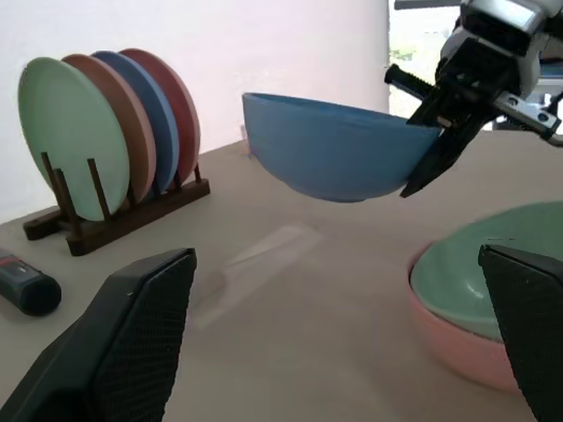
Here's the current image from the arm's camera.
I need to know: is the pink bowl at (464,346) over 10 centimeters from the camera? yes
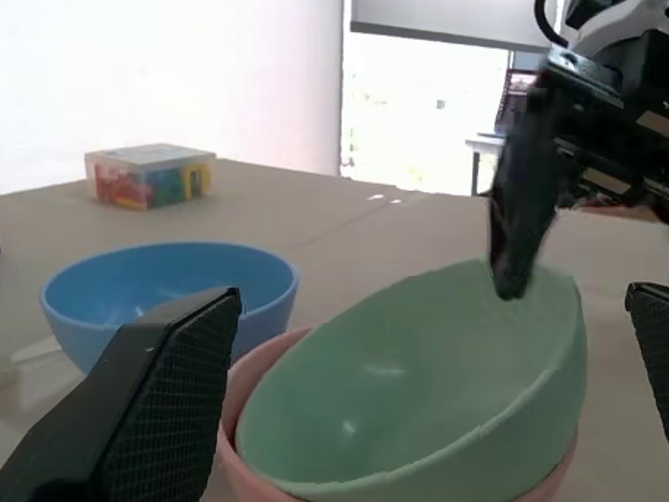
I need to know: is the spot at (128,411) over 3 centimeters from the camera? yes
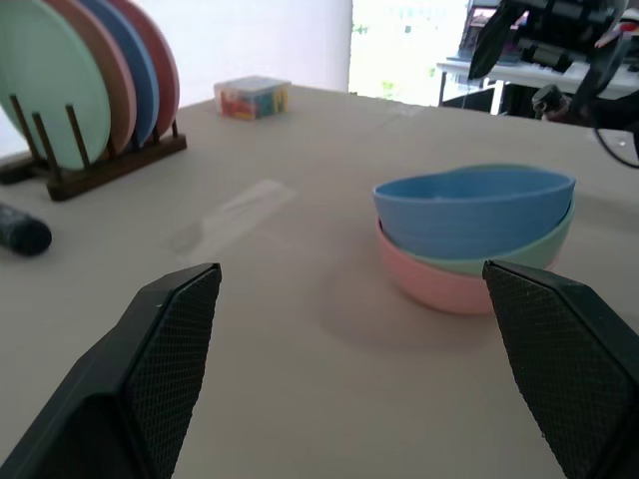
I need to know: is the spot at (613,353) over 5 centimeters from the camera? yes
